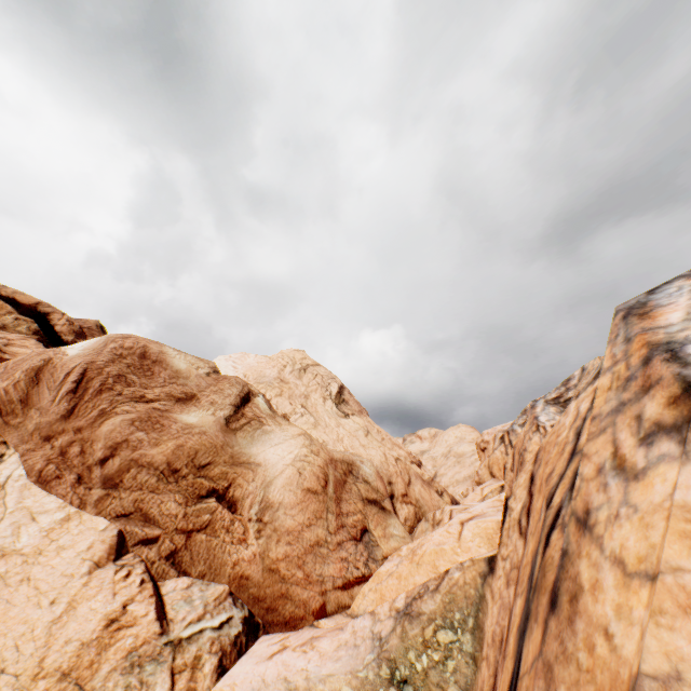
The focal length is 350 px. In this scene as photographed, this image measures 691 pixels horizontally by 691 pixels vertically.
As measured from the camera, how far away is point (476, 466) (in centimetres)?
5028

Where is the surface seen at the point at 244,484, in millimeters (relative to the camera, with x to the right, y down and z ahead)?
(-4118, 5660, 14094)

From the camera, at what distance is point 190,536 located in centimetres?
1231

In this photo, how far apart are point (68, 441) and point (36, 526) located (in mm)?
2958

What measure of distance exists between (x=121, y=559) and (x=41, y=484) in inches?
170

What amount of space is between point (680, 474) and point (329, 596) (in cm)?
1383

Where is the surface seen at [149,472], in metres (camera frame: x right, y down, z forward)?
(-7.41, 4.80, 13.07)

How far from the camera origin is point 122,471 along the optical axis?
12859mm

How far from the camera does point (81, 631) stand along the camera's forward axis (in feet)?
29.1

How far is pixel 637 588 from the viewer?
2.30 m

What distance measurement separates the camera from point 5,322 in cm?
2823

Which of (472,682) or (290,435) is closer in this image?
(472,682)

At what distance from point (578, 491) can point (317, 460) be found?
504 inches

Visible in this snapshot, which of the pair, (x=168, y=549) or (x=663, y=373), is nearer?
(x=663, y=373)

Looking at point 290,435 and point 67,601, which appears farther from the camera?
point 290,435

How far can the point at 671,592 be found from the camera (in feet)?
6.61

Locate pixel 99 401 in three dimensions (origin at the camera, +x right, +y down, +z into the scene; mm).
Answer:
(-10120, 2291, 14234)

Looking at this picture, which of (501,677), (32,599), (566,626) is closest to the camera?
(566,626)

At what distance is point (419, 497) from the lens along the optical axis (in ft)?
67.1

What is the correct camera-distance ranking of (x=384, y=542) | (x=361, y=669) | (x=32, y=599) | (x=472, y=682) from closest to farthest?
(x=472, y=682)
(x=361, y=669)
(x=32, y=599)
(x=384, y=542)

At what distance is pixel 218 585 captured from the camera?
11922mm

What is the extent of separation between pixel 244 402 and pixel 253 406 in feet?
1.53

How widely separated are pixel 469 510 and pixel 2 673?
1422 centimetres
